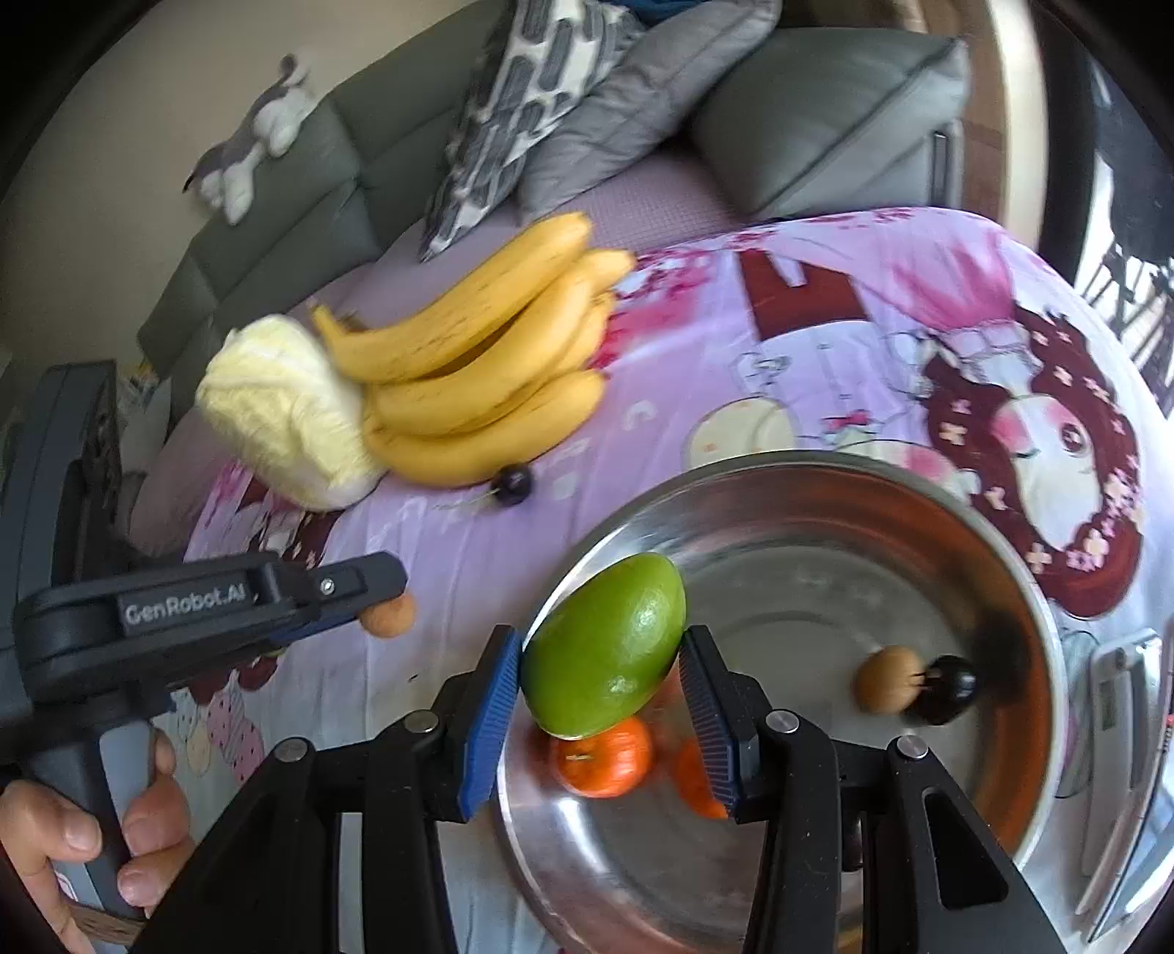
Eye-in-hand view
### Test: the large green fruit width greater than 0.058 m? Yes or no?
no

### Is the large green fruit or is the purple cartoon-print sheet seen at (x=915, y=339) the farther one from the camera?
the purple cartoon-print sheet

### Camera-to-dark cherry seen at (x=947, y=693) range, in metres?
0.117 m

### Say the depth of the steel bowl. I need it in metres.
0.180 m

